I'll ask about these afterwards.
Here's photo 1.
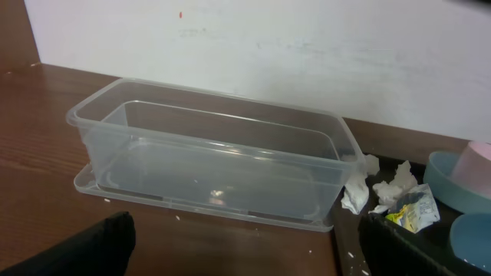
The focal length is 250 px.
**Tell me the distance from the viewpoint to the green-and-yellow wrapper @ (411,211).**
around 30.2 cm

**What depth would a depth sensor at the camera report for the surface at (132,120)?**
around 37.8 cm

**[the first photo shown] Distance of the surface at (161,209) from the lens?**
around 29.3 cm

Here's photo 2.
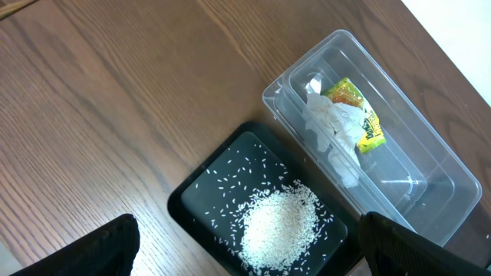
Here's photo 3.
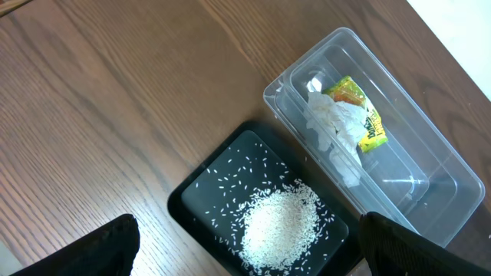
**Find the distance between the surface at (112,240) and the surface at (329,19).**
around 50.8 cm

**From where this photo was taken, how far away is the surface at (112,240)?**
around 7.8 cm

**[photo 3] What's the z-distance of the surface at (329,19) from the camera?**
around 46.8 cm

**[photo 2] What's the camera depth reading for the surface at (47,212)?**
around 35.3 cm

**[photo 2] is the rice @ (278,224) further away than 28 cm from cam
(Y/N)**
Y

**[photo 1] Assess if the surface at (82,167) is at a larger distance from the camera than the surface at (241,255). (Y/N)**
Y

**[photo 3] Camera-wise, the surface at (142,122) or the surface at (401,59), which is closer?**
the surface at (142,122)

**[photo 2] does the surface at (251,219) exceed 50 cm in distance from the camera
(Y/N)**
N

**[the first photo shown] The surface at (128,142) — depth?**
around 26.0 cm

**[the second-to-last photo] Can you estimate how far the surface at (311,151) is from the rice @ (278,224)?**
around 13.3 cm

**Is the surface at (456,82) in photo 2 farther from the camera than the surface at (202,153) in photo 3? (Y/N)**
Y

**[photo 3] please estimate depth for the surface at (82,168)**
around 37.3 cm

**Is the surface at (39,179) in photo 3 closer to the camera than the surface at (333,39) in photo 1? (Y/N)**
Y

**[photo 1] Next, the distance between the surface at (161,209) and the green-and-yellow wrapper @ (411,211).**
around 30.2 cm

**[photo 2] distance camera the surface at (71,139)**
around 37.1 cm

